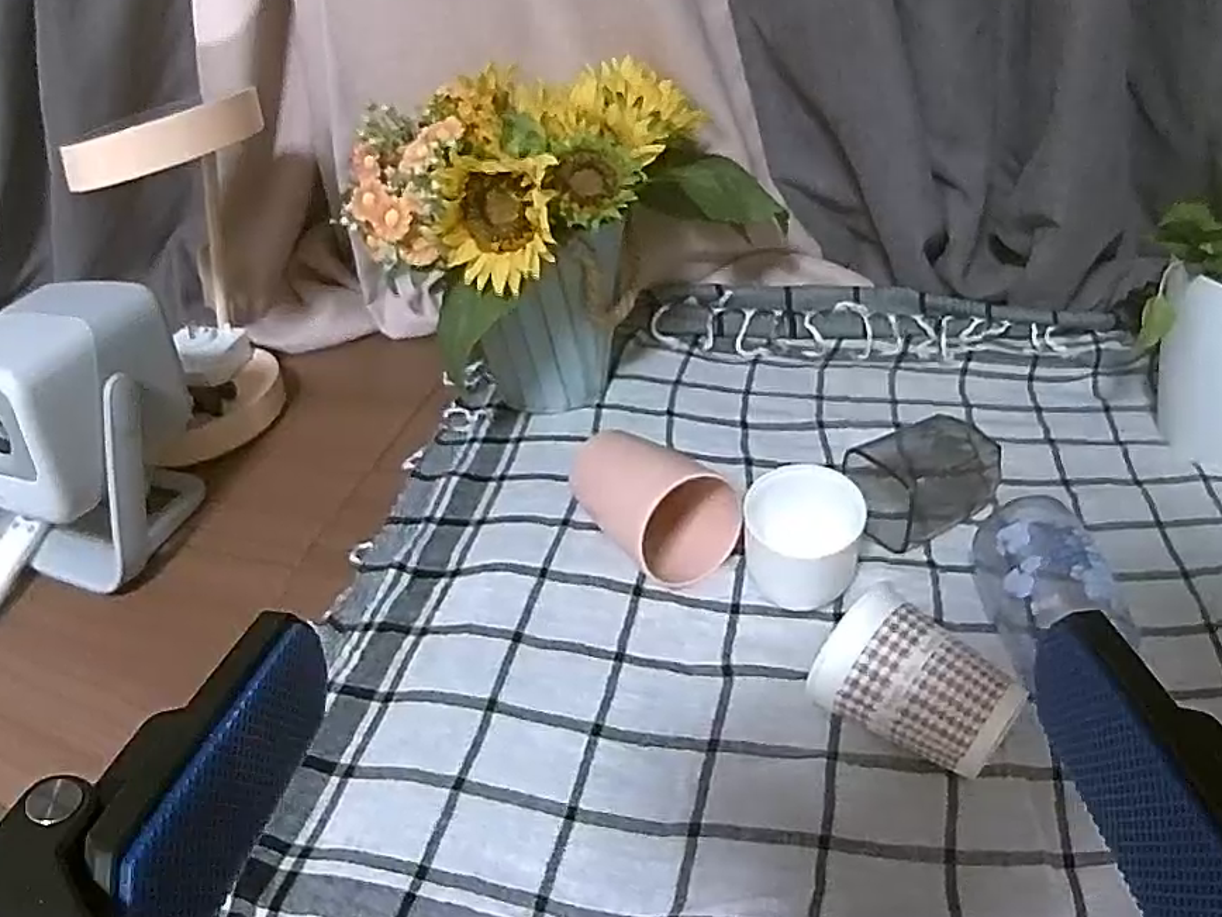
Q1. Using the usual image convention with the origin at the top-left corner, which has a smaller row index: the checked paper cup located at (912,681) or the white cup located at (804,537)?
A1. the white cup

Q2. Moving the white cup located at (804,537) which way, left or right, would make it more off-centre in the picture?
A2. right

Q3. Scanning the photo from top to bottom, which of the checked paper cup located at (912,681) or the white cup located at (804,537) would you reach first?
A3. the white cup

Q4. Suppose the picture is rotated 270 degrees clockwise. Is the white cup located at (804,537) then in the bottom or top half?
A4. top

Q5. Of right or left, which half of the picture lacks the checked paper cup located at (912,681)?
A5. left

